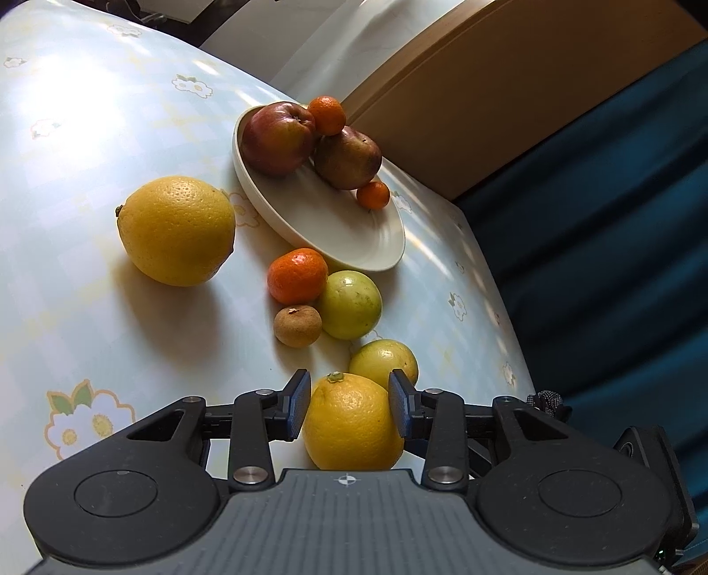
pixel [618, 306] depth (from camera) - 47.9 centimetres
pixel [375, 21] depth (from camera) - 51.4 centimetres
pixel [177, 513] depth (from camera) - 4.6 centimetres
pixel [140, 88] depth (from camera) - 19.9 centimetres
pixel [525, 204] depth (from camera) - 61.9 centimetres
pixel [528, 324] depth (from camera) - 61.5 centimetres
